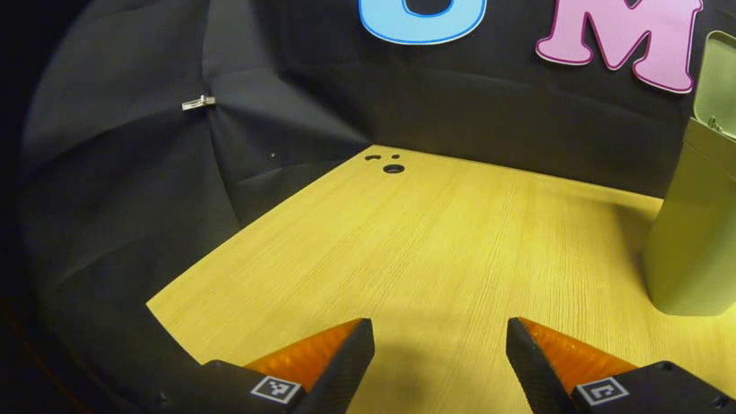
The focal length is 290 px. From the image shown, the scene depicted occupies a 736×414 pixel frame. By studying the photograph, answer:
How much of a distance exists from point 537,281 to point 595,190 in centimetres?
41.7

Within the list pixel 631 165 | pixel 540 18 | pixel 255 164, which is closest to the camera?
pixel 540 18

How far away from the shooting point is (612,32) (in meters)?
0.29

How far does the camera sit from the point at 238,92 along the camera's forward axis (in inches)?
26.40

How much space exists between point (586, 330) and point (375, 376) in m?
0.27

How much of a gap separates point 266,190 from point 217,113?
30.2cm

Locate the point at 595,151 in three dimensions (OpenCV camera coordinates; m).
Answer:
(0.494, -0.140, 0.473)

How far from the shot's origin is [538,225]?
1.489 feet

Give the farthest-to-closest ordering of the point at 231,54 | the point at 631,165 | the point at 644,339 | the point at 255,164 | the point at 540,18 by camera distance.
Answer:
the point at 255,164 > the point at 231,54 > the point at 631,165 > the point at 540,18 > the point at 644,339

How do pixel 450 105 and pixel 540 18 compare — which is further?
pixel 450 105

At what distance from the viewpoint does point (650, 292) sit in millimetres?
252

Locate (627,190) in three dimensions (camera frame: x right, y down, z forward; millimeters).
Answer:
(607, -39, 470)

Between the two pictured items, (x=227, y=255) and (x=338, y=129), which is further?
(x=338, y=129)

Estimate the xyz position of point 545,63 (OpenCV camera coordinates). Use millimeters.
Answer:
(328, -323, 412)

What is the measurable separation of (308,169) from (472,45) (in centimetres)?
58.5

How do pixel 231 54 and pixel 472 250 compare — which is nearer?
pixel 472 250

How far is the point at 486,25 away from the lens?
41.9cm

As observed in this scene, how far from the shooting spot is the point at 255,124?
2.401ft

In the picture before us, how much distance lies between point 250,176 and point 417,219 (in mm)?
548

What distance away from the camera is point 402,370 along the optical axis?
260 mm

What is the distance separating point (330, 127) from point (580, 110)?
62.2cm

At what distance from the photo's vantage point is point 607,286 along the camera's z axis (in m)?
0.30

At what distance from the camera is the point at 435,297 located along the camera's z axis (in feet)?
1.14
